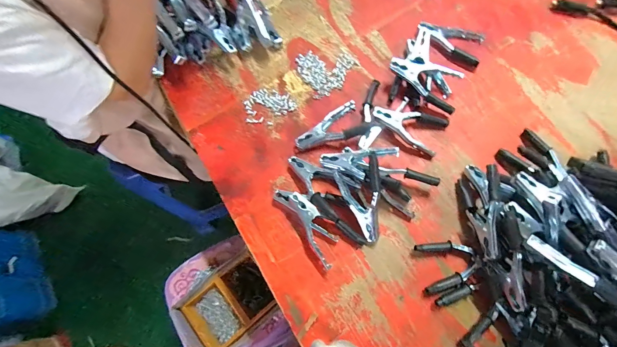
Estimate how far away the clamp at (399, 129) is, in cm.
57.1
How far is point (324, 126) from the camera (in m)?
0.558
